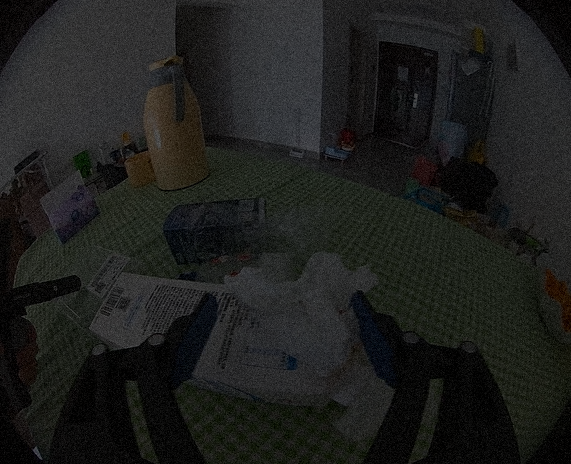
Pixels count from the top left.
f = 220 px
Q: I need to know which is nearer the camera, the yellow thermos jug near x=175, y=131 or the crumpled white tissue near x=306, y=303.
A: crumpled white tissue
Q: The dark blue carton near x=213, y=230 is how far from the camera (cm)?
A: 25.8
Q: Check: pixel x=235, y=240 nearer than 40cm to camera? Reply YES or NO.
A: YES.
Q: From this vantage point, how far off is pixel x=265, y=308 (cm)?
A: 11.2
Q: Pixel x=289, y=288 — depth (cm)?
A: 11.8
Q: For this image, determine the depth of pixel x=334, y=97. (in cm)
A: 242.3
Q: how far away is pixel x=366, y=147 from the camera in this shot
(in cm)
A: 326.5
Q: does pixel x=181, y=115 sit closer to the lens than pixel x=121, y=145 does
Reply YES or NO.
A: YES.
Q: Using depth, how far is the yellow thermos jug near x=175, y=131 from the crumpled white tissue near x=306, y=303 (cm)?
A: 45.1
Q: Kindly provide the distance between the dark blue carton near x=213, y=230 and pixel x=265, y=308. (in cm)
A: 17.0
